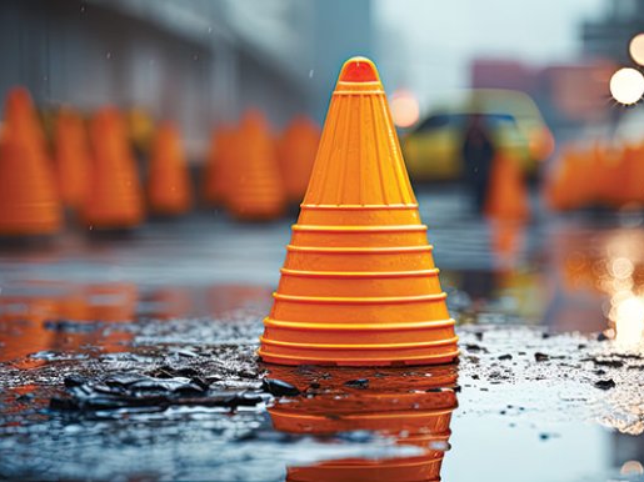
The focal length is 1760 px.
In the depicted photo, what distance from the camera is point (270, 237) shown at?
2010 centimetres

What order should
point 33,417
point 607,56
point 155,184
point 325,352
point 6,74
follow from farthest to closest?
point 607,56
point 6,74
point 155,184
point 325,352
point 33,417

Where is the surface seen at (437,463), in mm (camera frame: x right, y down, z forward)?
(323, 628, 4954)

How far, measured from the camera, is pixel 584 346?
8259 millimetres

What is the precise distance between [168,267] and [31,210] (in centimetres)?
393

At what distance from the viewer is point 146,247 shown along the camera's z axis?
17.9 m

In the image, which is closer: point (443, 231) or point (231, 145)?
point (443, 231)

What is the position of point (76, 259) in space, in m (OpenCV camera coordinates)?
(-2.18, 0.16, 15.79)

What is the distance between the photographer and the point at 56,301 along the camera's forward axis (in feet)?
36.3

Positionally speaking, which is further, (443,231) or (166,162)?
(166,162)

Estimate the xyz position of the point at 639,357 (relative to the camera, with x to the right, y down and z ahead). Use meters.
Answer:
(1.40, 0.52, 7.74)

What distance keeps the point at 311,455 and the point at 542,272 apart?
9172mm

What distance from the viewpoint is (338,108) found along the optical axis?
24.8ft

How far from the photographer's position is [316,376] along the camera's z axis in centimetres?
685

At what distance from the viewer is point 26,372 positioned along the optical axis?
709cm

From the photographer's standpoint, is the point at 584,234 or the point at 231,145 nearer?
the point at 584,234

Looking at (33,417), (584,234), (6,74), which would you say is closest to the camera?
(33,417)

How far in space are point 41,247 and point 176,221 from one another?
7.65 m

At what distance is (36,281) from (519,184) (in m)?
17.6

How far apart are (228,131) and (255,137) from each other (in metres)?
6.71

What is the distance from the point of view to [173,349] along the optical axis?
8052mm

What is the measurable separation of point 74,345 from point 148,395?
225cm

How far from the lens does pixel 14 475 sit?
4.76m
